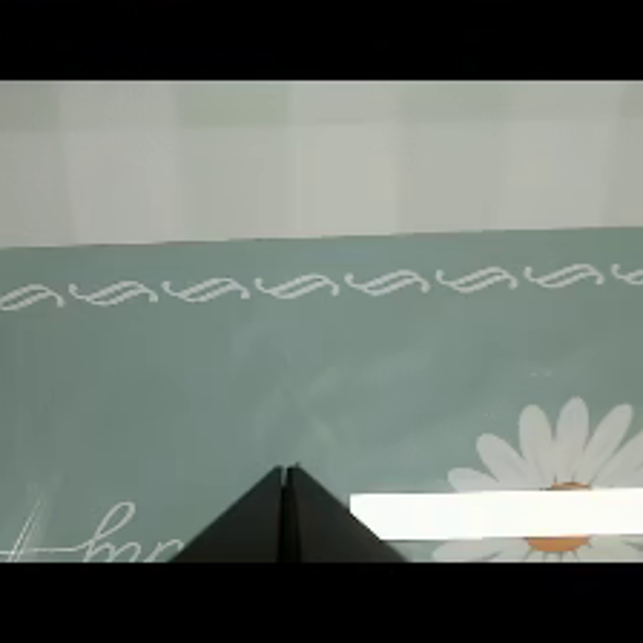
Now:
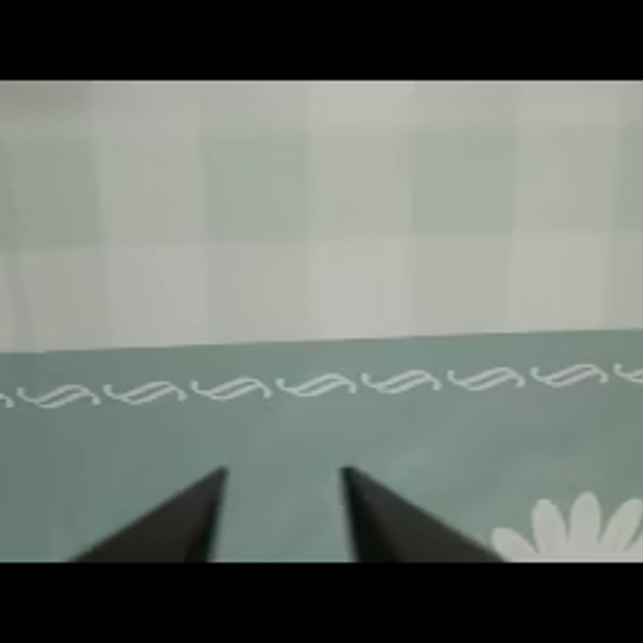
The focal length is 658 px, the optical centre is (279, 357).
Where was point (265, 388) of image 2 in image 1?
[242, 289]
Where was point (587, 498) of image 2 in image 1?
[575, 403]
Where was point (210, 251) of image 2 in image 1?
[180, 136]
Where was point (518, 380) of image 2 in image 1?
[510, 281]
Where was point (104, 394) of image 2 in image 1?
[70, 295]
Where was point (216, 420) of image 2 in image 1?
[191, 323]
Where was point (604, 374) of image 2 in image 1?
[600, 276]
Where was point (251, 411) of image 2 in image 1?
[227, 314]
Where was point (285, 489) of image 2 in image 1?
[264, 395]
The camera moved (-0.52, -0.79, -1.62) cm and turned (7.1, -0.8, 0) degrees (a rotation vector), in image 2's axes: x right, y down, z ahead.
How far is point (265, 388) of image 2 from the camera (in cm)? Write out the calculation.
Same point in image 1: (242, 289)
Lens distortion: small
Corrected for the turn = (242, 289) rotated by (-7.1, 0.8, 0) degrees = (251, 371)
Disparity in y = 371 - 388 = -17 px
Pixels from centre = 371 - 357 = 14 px
Depth = (focal length * move down - pixels from centre * move ahead) / disparity = (658 * (-0.79) - 14 * (-1.62)) / (-17) = (-519.82 - (-22.68)) / (-17) = -497.14 / (-17) = 29.2 cm
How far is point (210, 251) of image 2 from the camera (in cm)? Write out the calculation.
Same point in image 1: (180, 136)
Lens distortion: small
Corrected for the turn = (180, 136) rotated by (-7.1, 0.8, 0) degrees = (192, 224)
Disparity in y = 224 - 251 = -27 px
Pixels from centre = 224 - 357 = -133 px
Depth = (focal length * move down - pixels from centre * move ahead) / disparity = (658 * (-0.79) - (-133) * (-1.62)) / (-27) = (-519.82 - 215.46) / (-27) = -735.28 / (-27) = 27.2 cm
